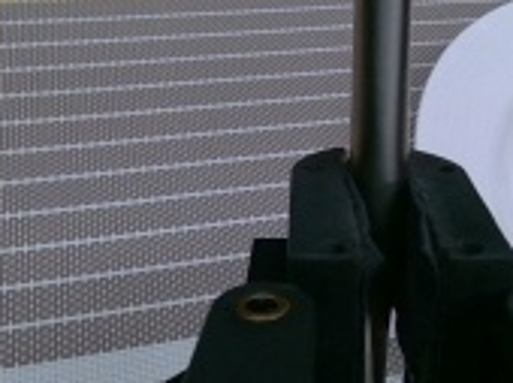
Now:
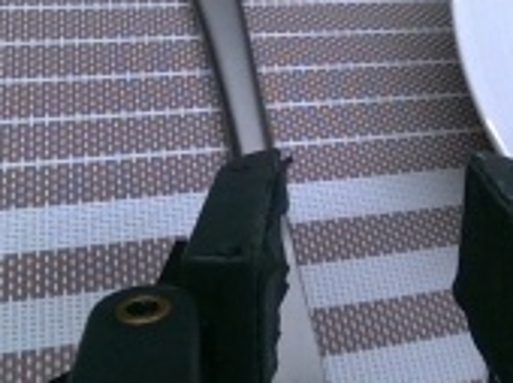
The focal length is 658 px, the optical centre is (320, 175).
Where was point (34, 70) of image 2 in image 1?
[73, 235]
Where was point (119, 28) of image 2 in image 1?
[141, 190]
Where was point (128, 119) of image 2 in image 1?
[152, 273]
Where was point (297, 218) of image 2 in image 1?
hidden
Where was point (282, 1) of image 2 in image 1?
[278, 154]
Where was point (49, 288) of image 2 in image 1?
out of view
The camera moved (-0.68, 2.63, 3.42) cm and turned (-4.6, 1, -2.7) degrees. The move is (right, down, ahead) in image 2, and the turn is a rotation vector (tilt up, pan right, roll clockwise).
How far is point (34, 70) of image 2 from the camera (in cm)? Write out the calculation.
In image 1: (73, 235)
Lens distortion: small
Corrected for the turn = (73, 235) rotated by (4.6, -1, 2.7) degrees = (59, 170)
Shift in y = 170 - 70 = 100 px
Pixels from centre = 170 - 175 = -5 px
Depth = (focal length * move down - pixels from centre * move ahead) / shift = (658 * 2.63 - (-5) * 3.42) / 100 = (1730.54 - (-17.1)) / 100 = 1747.64 / 100 = 17.5 cm
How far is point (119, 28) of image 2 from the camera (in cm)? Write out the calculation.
In image 1: (141, 190)
Lens distortion: small
Corrected for the turn = (141, 190) rotated by (4.6, -1, 2.7) degrees = (129, 128)
Shift in y = 128 - 28 = 100 px
Pixels from centre = 128 - 175 = -47 px
Depth = (focal length * move down - pixels from centre * move ahead) / shift = (658 * 2.63 - (-47) * 3.42) / 100 = (1730.54 - (-160.74)) / 100 = 1891.28 / 100 = 18.9 cm
